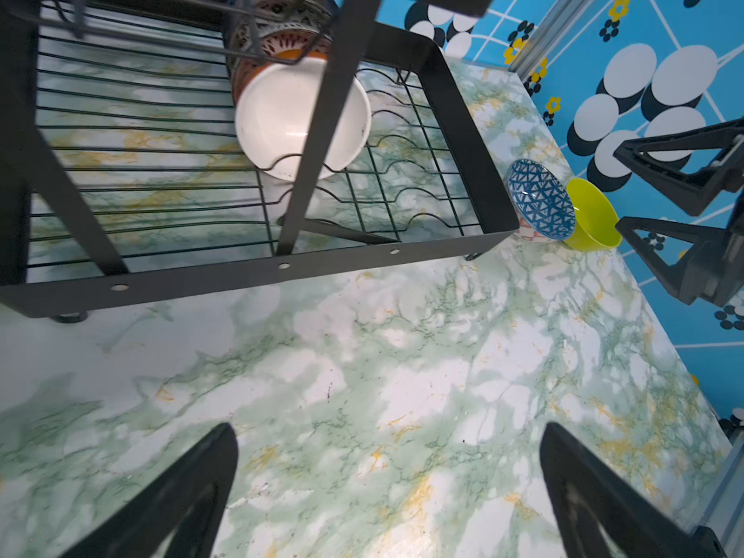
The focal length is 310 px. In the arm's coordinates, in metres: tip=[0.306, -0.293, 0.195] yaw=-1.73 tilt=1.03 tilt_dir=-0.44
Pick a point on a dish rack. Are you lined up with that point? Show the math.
Dish rack: pixel (121, 206)
Where the gripper would land if it went straight down: (283, 443)
Offset right in the picture ≈ -0.155 m
Offset up in the picture ≈ 0.159 m
Picture right, in the arm's axes = (cos(yaw), sin(yaw)) = (cos(-1.73), sin(-1.73)) = (-0.159, -0.987)
Picture up, in the arm's axes = (-sin(yaw), cos(yaw)) = (0.987, -0.159)
Move = offset right × picture right + offset up × picture up = -0.155 × (-0.159, -0.987) + 0.159 × (0.987, -0.159) = (0.182, 0.128) m
Goal = tip + move = (0.306, -0.293) + (0.182, 0.128) = (0.488, -0.165) m
Distance to move = √(0.182² + 0.128²) = 0.223 m
Lined up (within 0.02 m)? 0.223 ≥ 0.02, so no
